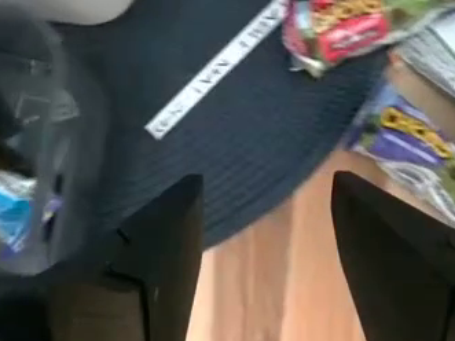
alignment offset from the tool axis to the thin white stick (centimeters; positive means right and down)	-1.7, -0.4
